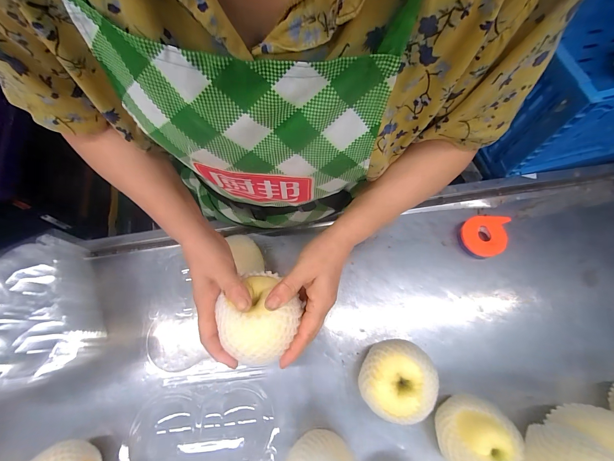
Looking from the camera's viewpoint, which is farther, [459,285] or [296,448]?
[459,285]

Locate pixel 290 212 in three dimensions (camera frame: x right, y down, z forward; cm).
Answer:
(-2.5, -2.8, 41.4)

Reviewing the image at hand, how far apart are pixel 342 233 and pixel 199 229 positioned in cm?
15.9

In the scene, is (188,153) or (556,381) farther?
(556,381)

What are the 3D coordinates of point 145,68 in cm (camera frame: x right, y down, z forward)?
(-11.2, -11.2, 18.8)

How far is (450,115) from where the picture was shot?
250 mm

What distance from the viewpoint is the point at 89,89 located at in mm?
227

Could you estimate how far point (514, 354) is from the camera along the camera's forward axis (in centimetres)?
42.7

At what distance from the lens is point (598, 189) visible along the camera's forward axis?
53.4 cm

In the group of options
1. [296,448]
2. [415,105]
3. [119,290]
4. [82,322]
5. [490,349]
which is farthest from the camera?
[119,290]

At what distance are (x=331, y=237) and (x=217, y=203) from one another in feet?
0.796

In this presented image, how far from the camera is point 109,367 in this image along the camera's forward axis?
1.438 feet

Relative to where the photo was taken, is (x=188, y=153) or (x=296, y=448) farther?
(x=296, y=448)

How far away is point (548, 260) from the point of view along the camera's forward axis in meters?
0.481

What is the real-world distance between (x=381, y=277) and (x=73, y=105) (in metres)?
0.465

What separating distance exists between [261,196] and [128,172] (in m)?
0.151

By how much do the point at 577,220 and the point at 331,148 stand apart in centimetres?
55.9

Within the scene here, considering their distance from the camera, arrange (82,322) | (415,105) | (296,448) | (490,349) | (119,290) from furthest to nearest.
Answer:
1. (119,290)
2. (490,349)
3. (82,322)
4. (296,448)
5. (415,105)

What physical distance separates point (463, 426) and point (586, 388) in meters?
0.229

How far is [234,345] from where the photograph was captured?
26.5 cm

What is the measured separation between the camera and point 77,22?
181mm

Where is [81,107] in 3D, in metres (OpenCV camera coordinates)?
(-0.219, -0.119, 0.263)

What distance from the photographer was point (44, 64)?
0.224 meters
